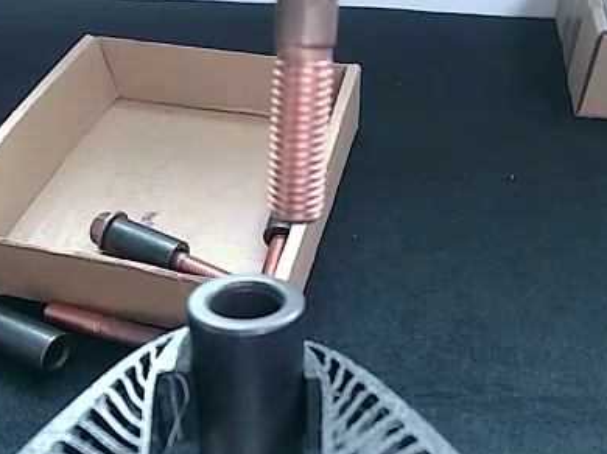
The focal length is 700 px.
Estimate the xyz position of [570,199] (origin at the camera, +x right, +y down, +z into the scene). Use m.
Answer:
(0.131, -0.013, 0.348)

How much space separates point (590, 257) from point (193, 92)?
8.97 inches

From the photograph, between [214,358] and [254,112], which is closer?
[214,358]

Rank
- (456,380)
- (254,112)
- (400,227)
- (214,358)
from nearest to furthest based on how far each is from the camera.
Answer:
1. (214,358)
2. (456,380)
3. (400,227)
4. (254,112)

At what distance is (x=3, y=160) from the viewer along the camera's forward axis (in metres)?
0.335

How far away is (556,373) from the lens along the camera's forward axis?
0.903 ft

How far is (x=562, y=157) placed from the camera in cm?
37.0

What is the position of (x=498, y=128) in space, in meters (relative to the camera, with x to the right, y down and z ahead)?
(0.108, -0.055, 0.392)

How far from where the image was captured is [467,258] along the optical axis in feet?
1.053

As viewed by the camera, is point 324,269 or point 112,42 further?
point 112,42

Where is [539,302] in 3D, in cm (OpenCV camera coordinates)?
(10.1, 3.2, 30.2)

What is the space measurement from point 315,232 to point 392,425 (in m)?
0.209

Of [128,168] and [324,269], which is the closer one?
[324,269]

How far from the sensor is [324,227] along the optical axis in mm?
339

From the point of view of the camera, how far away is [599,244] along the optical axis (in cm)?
32.4

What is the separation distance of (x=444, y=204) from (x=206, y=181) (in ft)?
0.400

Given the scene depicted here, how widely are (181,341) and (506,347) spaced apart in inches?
7.53

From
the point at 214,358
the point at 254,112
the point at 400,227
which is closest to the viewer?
the point at 214,358

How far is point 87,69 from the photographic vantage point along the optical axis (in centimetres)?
39.5

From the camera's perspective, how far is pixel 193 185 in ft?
1.187

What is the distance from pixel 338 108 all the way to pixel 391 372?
13.3cm

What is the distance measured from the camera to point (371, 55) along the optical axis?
451 millimetres

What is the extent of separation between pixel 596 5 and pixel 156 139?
249mm
